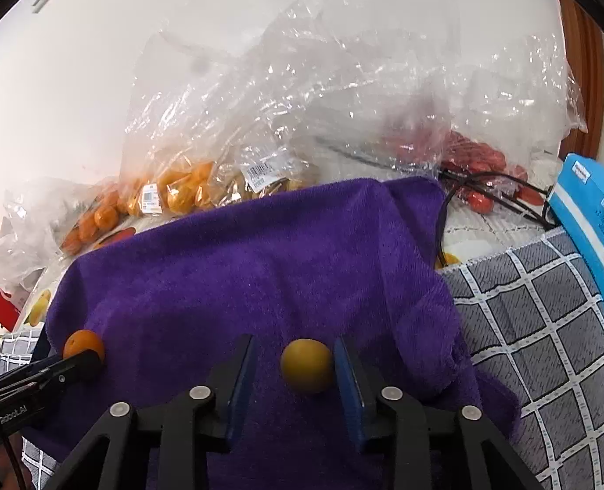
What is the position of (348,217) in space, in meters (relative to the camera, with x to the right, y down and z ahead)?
(0.034, -0.020, 0.194)

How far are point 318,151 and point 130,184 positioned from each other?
26.9 centimetres

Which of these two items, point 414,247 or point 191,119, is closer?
point 414,247

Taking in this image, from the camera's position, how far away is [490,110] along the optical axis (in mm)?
217

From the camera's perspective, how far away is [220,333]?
163 millimetres

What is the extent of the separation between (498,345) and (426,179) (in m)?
0.137

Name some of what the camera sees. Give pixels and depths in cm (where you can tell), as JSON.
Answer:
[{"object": "grey checked cloth", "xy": [545, 347]}, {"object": "light blue packet", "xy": [598, 246]}, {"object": "small yellow-orange round fruit", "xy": [307, 365], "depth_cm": 10.1}]

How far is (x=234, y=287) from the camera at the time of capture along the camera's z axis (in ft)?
0.624

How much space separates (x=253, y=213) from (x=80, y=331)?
0.175 meters

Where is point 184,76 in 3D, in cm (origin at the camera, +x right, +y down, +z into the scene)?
(-12.7, -19.1, 23.7)

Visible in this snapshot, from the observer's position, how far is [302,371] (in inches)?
3.96

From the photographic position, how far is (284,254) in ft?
0.659

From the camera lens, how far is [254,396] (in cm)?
12.7

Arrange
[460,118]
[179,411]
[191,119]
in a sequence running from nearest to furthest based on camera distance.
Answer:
[179,411], [460,118], [191,119]

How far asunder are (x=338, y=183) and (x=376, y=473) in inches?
7.32

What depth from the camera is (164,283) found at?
212mm

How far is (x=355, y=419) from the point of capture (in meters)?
0.068

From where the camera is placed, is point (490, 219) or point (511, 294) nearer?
point (511, 294)
